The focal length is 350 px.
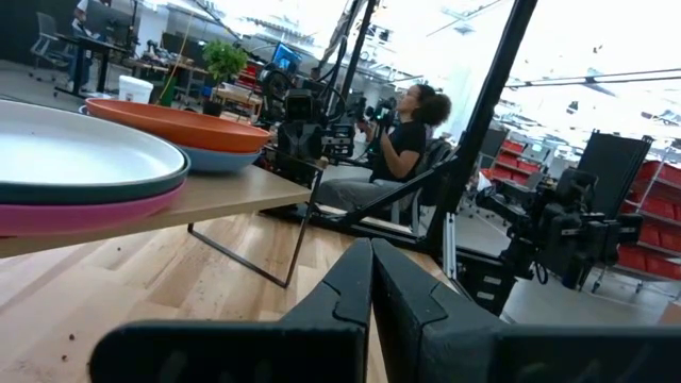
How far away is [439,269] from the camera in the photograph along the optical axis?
0.747 meters

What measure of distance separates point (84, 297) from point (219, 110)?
1738 mm

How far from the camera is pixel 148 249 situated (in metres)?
0.481

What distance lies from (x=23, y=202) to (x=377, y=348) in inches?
14.84

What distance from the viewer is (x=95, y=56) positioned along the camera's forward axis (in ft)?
15.842

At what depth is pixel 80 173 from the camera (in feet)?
0.857

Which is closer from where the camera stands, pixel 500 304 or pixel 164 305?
pixel 164 305

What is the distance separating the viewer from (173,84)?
4.921m

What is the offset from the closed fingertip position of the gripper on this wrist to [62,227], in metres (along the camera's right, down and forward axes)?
(-0.160, -0.001, 0.072)

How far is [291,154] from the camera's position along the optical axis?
54.5cm

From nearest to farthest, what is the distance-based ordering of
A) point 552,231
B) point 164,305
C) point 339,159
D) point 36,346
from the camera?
1. point 36,346
2. point 164,305
3. point 339,159
4. point 552,231

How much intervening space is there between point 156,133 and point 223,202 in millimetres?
90

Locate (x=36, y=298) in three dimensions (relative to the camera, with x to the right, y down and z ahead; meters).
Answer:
(-0.302, 0.103, 0.337)

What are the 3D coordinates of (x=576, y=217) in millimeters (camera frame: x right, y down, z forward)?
(489, 49, 714)

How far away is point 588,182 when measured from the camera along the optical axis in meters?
0.755

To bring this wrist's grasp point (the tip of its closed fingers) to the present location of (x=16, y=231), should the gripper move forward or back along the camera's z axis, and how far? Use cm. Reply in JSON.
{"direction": "forward", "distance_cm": 6.1}

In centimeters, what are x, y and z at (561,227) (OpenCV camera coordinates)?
(47.3, 7.1, 73.9)

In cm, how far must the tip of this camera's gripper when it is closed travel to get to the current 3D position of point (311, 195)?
35.7

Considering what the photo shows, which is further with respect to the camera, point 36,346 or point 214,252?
point 214,252

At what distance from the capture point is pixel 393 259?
0.087 meters

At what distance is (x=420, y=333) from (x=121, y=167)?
0.978 ft

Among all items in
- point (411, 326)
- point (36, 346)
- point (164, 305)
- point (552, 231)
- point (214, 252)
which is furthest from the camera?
point (552, 231)

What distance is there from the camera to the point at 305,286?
0.517 meters

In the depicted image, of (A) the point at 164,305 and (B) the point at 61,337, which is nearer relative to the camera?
(B) the point at 61,337

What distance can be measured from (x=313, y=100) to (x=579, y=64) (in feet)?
14.667

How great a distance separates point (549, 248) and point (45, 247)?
2.982ft

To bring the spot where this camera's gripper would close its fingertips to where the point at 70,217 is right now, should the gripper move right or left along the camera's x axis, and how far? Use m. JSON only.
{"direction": "left", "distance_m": 0.153}
